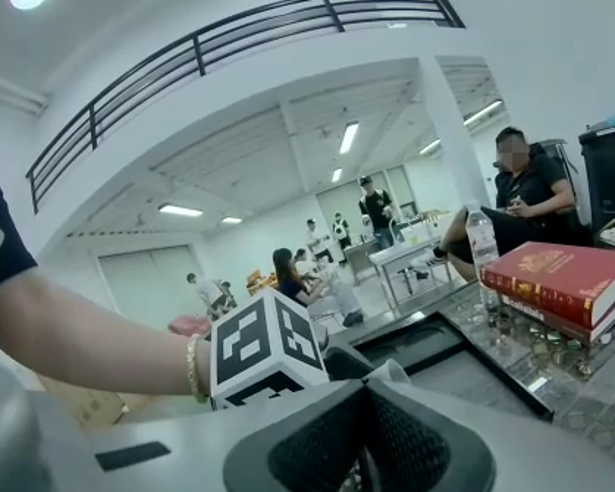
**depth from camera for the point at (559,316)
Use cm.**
I'd estimate 19.0 centimeters.

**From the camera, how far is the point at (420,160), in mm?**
Maybe 4393 millimeters.

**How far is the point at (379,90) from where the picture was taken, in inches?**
Approximately 108.1 inches.

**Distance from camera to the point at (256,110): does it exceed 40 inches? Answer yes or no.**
yes

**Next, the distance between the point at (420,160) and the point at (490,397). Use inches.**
It's about 205.5 inches.

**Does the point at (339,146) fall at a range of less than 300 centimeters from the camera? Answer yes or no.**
no

